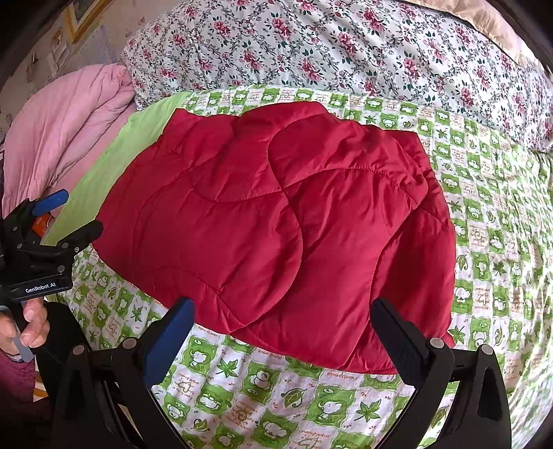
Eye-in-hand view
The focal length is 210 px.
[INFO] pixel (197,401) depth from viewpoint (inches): 7
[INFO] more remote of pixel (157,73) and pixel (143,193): pixel (157,73)
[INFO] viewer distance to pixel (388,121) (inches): 14
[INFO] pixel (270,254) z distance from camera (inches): 7
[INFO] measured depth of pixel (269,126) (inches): 10
